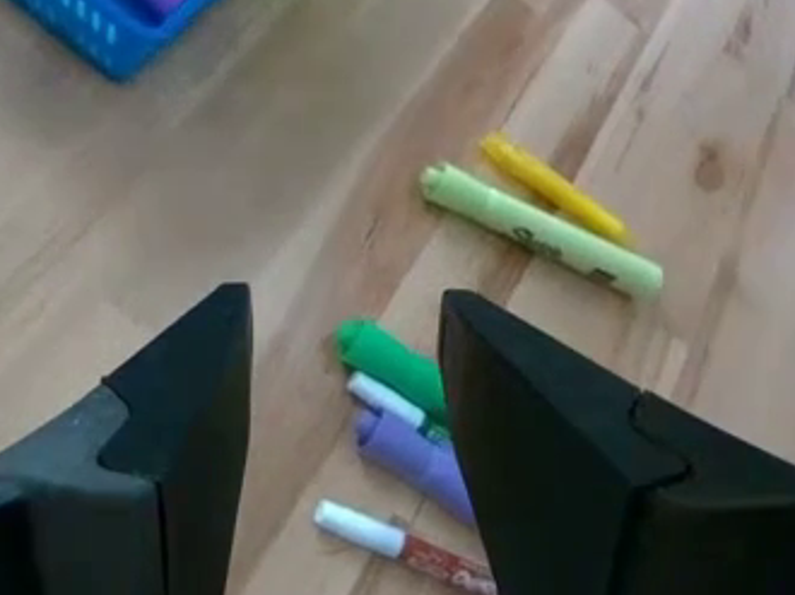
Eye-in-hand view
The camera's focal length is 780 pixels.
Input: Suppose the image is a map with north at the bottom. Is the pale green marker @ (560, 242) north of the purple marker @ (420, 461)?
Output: no
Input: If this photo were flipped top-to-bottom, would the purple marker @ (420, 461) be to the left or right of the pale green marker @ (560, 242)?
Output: left
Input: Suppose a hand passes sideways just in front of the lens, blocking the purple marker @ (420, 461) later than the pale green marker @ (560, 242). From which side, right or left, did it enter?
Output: right
